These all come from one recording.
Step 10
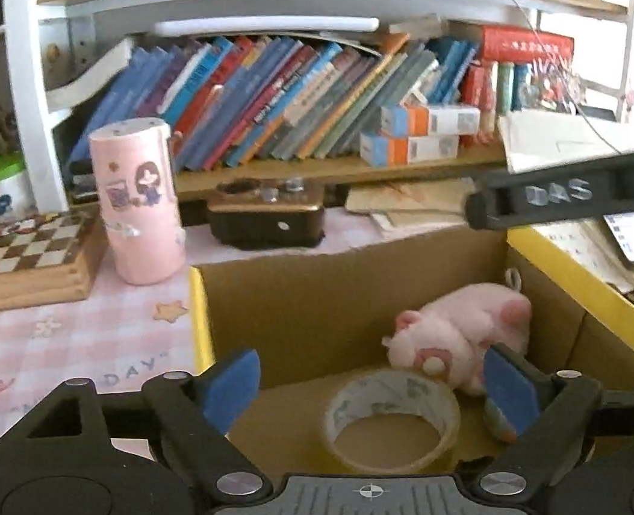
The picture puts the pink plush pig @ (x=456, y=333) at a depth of 29.1 cm.
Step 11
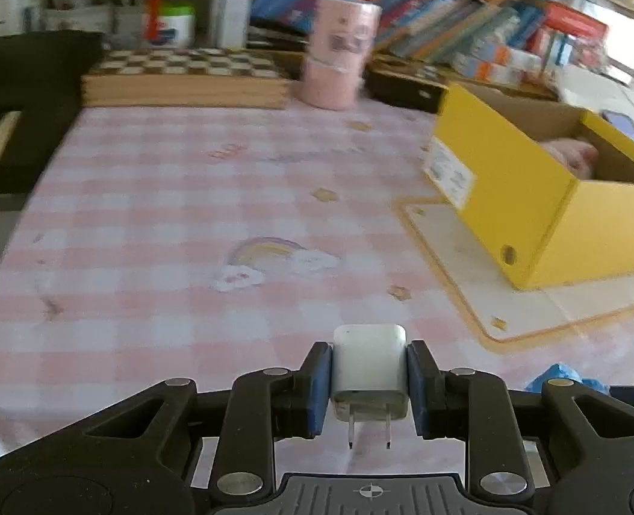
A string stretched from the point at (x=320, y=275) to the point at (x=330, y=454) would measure 13.7 cm.
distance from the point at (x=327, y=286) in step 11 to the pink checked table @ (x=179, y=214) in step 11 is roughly 14.9 cm
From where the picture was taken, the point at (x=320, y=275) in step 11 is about 35.2 cm away.
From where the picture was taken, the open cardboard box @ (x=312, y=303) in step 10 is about 30.3 cm away.
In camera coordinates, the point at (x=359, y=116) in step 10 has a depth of 65.3 cm.
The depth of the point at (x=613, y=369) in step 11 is 36.5 cm.
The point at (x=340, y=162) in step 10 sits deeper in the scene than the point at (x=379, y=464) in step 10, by 39.1 cm.
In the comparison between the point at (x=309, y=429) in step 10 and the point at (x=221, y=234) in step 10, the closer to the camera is the point at (x=309, y=429) in step 10.
